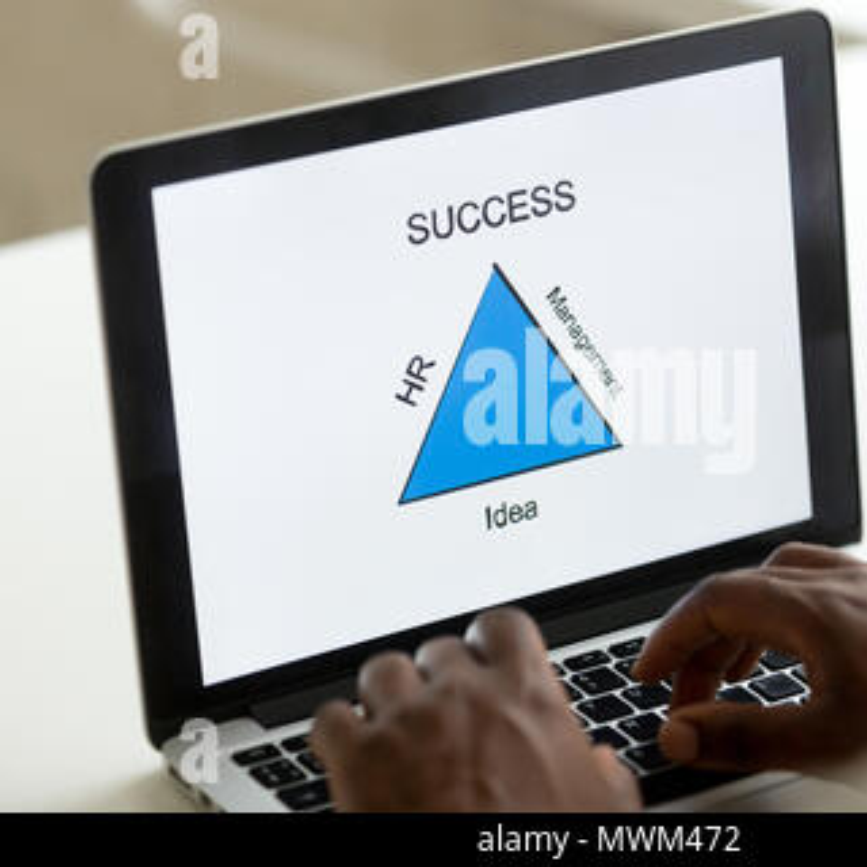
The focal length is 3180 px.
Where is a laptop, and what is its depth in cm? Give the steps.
Location: (472, 380)
Opposite edges: (136, 591), (835, 158)
Size in the image = sqrt((835 - 136)^2 + (591 - 158)^2) = 822 px
True size: about 30.1 cm
Distance from the camera = focal length * true size / size in the image = 3180 * 30.1 / 822 = 116.4 cm
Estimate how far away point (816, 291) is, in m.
1.24
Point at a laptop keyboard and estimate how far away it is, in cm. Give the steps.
Location: (594, 713)
Opposite edges: (247, 773), (806, 686)
Size in the image = sqrt((806 - 247)^2 + (773 - 686)^2) = 566 px
True size: about 20.3 cm
Distance from the camera = focal length * true size / size in the image = 3180 * 20.3 / 566 = 114.1 cm
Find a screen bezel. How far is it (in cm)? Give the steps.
Location: (402, 120)
Opposite edges: (120, 467), (835, 163)
Size in the image = sqrt((835 - 120)^2 + (467 - 163)^2) = 777 px
True size: about 27.7 cm
Distance from the camera = focal length * true size / size in the image = 3180 * 27.7 / 777 = 113.4 cm
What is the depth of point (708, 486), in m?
1.23
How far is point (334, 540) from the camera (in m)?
1.16
